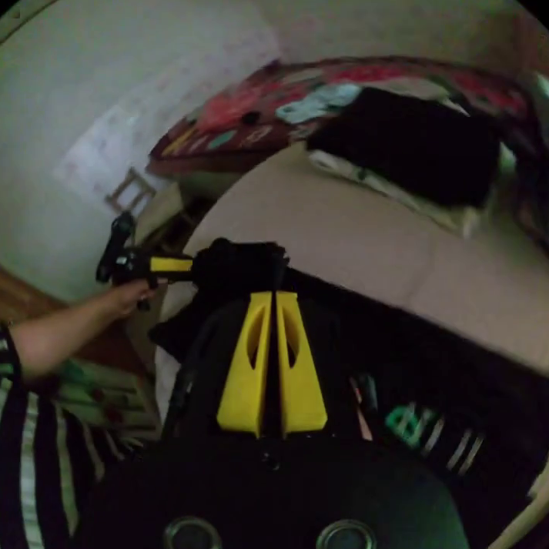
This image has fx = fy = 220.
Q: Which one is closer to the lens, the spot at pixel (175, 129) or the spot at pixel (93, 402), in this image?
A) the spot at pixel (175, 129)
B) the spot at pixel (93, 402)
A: B
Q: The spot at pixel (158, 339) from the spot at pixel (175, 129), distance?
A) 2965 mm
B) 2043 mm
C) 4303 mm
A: B
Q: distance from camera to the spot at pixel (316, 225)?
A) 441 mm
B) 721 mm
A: A
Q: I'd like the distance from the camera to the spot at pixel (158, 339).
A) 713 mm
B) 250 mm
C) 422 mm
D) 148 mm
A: C
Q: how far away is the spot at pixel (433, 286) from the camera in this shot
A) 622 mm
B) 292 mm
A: B
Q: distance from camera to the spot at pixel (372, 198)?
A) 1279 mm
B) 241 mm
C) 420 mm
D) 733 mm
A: C
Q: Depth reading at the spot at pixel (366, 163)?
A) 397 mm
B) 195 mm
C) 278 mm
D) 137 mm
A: A
